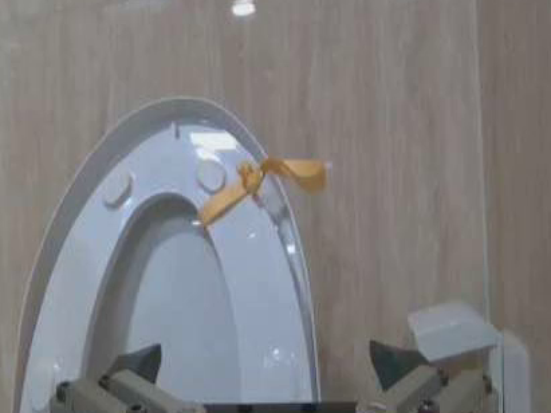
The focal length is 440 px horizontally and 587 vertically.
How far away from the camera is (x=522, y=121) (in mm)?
612

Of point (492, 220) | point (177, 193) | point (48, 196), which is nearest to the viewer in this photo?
point (177, 193)

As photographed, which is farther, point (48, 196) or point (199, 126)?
point (48, 196)

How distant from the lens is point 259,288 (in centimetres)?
49.5

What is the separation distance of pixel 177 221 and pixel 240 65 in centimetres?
33.9

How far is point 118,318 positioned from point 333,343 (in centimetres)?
39.8

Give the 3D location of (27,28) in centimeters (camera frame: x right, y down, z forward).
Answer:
(-51.6, -27.7, 86.3)

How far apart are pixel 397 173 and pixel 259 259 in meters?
0.38

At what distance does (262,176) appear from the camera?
0.52 meters

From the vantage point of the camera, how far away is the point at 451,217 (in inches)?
30.16

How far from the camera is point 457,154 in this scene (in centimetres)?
77.0

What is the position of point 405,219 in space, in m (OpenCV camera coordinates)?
(0.231, 0.017, 0.779)

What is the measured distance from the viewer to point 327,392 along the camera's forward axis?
0.79 metres

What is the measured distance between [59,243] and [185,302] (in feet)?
0.61

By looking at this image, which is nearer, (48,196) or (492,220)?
(492,220)

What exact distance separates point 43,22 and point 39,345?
0.56 m

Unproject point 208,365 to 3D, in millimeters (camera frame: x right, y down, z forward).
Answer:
(-88, 154, 548)

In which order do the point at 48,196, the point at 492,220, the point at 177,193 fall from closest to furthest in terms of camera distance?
the point at 177,193
the point at 492,220
the point at 48,196

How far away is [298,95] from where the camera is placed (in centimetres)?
81.3

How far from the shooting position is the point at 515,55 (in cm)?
62.6

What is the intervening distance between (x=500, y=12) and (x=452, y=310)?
351 millimetres

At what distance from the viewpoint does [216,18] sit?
827mm

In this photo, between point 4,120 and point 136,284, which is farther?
point 4,120
